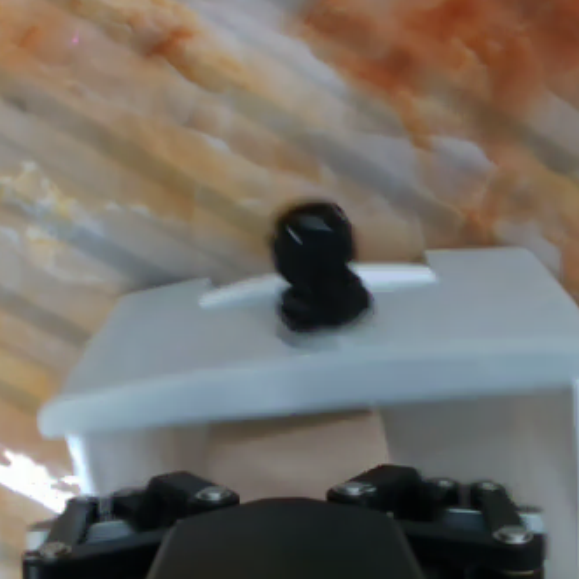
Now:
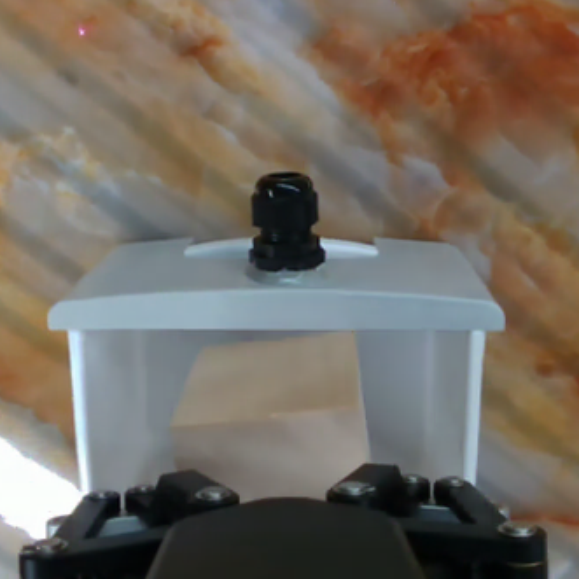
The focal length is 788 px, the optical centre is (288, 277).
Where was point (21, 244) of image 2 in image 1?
out of view
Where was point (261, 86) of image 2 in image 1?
[247, 79]
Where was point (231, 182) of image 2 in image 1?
[230, 199]
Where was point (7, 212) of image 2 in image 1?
out of view
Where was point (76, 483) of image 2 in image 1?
hidden
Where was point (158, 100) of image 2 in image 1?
[127, 115]
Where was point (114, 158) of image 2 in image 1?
[88, 190]
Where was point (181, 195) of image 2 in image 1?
[172, 222]
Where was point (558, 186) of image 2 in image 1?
out of view
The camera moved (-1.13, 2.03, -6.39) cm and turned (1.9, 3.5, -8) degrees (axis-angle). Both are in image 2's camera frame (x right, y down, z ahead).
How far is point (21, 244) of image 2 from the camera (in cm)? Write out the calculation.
Match in image 1: out of view, so can't triangulate
Depth by eye: about 38.4 cm
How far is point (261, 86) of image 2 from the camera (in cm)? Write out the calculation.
Match in image 1: (247, 79)
Lens distortion: small
Without the rotation = (247, 79) rotated by (-1.9, -3.5, 8) degrees = (225, 99)
Parallax in x = 225 - 261 = -36 px
Pixels from centre = 225 - 288 = -63 px
Depth = (focal length * move right - pixels from centre * move ahead) / parallax = (788 * (-1.13) - (-63) * (-6.39)) / (-36) = (-890.44 - 402.57) / (-36) = -1293.01 / (-36) = 35.9 cm
